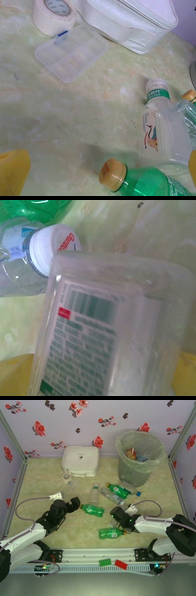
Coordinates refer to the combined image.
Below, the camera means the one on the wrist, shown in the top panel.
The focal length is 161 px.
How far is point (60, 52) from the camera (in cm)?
23.6
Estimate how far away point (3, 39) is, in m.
0.222
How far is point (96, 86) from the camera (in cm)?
26.4
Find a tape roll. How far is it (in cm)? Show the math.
Pixel: (54, 14)
Opposite edges: (32, 18), (76, 18)
Size in the image = 76 - 32 = 44 px
Physical size ≈ 6.9 cm
Depth = focal length × physical size / size in the image = 161 × 6.9 / 44 = 25.2 cm
